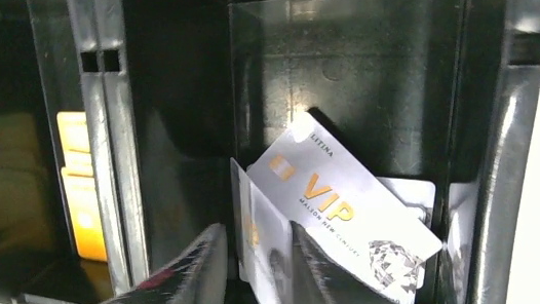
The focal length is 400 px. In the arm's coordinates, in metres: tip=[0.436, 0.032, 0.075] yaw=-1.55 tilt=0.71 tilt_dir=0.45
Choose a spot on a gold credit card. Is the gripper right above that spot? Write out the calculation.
Gold credit card: pixel (80, 187)
Going straight down, the gripper lands at: (289, 199)
Error right in the picture ≈ -0.129 m
Error up in the picture ≈ -0.007 m, ignoring height (the point only appears above the landing spot because of the viewpoint)
Picture right, in the arm's axes = (cos(yaw), sin(yaw)) = (cos(-1.55), sin(-1.55)) = (0.021, -1.000)
Picture up, in the arm's axes = (-sin(yaw), cos(yaw)) = (1.000, 0.021)
Move = error right * picture right + error up * picture up = -0.129 * (0.021, -1.000) + (-0.007) * (1.000, 0.021) = (-0.010, 0.129) m
Target = tip + move = (0.436, 0.032) + (-0.010, 0.129) = (0.426, 0.161) m
Distance to move = sqrt((-0.010)^2 + 0.129^2) = 0.129 m
Lined up (within 0.02 m)? 0.129 >= 0.02, so no
